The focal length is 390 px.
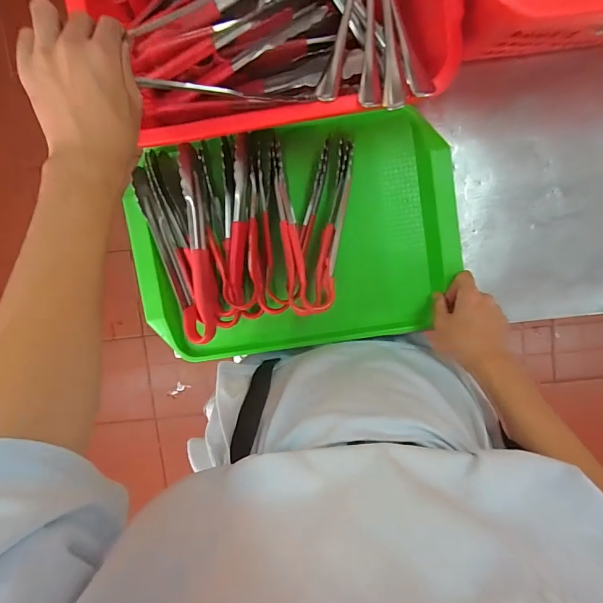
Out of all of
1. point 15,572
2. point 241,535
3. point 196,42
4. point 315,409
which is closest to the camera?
point 15,572

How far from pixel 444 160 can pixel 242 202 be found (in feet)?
0.861

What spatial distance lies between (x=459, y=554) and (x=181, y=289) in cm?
39.9

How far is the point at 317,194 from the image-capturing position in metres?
0.492

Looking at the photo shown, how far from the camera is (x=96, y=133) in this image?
1.033 feet

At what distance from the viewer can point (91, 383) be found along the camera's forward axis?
305mm

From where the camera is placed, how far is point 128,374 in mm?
1359

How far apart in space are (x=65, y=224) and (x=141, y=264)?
0.219m

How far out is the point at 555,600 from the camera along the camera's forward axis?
0.674 ft

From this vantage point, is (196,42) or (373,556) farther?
(196,42)

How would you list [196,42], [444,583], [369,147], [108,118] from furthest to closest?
1. [369,147]
2. [196,42]
3. [108,118]
4. [444,583]

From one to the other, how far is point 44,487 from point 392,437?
258mm

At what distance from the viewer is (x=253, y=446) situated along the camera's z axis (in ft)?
1.225

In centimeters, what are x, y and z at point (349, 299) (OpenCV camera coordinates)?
(6.7, -0.2, 54.3)

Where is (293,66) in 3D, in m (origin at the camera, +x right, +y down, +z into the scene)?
(-0.010, -0.278, 0.463)

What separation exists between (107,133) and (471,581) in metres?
0.401

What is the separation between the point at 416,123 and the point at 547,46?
165mm

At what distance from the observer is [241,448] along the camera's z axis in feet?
1.230

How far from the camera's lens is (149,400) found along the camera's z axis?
4.568ft

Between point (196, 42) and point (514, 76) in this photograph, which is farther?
point (514, 76)

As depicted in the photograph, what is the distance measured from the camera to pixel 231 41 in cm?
44.9

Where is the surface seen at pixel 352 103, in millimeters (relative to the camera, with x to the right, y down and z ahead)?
(54, -208, 412)

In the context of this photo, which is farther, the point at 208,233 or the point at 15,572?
the point at 208,233
